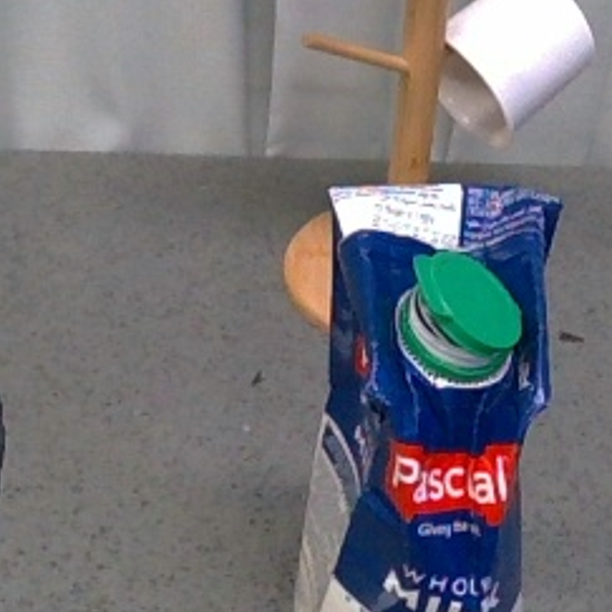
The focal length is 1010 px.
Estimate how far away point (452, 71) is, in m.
0.538
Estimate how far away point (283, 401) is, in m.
0.501
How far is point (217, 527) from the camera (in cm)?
43.3
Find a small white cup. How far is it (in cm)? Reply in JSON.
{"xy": [515, 46], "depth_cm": 50.3}
